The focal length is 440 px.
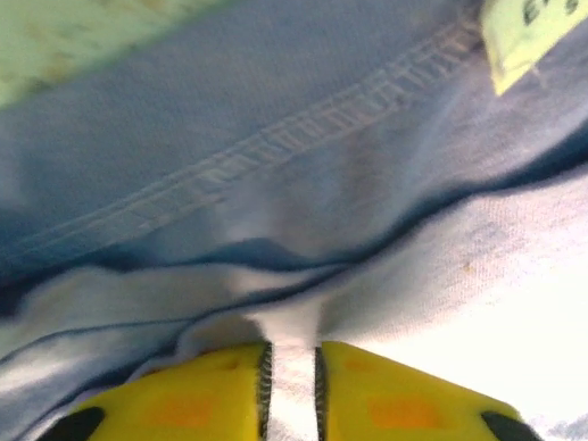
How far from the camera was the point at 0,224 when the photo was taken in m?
0.060

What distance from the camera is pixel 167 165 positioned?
0.060 metres

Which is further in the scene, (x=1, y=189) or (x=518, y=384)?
(x=518, y=384)

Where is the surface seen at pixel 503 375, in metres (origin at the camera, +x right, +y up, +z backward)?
(0.061, -0.045, -0.132)

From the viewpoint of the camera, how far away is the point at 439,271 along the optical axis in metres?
0.087

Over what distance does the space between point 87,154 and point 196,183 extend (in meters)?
0.015

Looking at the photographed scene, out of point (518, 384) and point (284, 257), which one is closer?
point (284, 257)

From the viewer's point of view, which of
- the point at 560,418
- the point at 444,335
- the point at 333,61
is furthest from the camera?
the point at 560,418

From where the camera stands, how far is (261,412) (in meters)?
0.080

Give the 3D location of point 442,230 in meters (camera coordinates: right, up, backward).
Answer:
(0.027, -0.002, -0.081)

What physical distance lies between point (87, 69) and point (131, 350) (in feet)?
0.175

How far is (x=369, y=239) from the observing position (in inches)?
3.11

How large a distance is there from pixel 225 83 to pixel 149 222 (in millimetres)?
24

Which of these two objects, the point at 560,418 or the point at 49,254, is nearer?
the point at 49,254

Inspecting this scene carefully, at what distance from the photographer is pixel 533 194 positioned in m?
0.081

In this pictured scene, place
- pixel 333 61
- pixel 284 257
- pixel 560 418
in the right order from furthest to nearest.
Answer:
pixel 560 418 → pixel 284 257 → pixel 333 61

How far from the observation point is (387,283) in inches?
3.40

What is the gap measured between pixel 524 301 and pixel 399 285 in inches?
1.48

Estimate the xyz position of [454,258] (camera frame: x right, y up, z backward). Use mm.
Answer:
(31, -7, -87)

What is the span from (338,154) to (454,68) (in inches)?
0.78

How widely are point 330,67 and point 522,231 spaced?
0.054m

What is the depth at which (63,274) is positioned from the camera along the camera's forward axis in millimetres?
68

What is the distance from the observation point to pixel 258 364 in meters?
0.078
